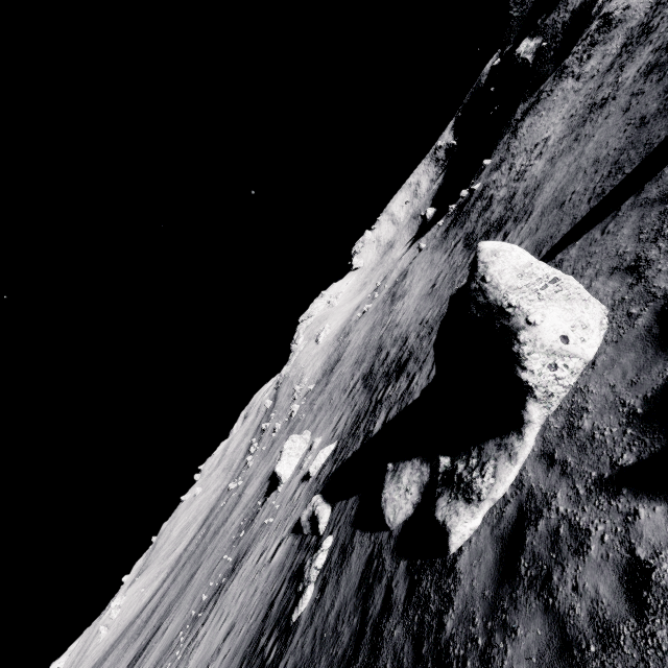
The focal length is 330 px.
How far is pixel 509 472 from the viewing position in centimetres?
648

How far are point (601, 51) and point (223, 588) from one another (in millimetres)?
58207

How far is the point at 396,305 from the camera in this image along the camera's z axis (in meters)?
47.4

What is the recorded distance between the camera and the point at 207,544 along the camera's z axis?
52844mm

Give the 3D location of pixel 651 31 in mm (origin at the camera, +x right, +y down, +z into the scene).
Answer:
(20027, -19041, 21047)

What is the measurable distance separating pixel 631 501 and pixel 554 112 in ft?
142

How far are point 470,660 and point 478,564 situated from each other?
4.39ft

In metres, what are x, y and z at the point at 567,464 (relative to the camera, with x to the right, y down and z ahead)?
(3.80, 2.13, 5.44)

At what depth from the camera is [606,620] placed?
3.68m

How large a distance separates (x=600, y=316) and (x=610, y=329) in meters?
0.32

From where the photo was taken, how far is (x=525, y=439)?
6.57 m

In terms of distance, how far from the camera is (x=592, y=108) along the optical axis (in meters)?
22.5

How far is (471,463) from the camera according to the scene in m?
7.64

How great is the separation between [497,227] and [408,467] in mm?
21784

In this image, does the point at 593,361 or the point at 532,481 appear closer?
the point at 532,481

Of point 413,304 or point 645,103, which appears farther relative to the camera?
point 413,304

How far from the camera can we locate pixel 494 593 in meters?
5.22

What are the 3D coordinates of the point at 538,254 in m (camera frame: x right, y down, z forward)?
(7.92, -3.10, 12.97)

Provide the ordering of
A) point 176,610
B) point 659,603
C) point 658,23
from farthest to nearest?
1. point 176,610
2. point 658,23
3. point 659,603

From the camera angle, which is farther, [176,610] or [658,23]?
[176,610]

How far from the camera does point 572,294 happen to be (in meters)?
6.93

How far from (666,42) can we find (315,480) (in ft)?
103

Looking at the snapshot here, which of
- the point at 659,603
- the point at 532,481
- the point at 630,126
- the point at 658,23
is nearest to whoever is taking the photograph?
the point at 659,603
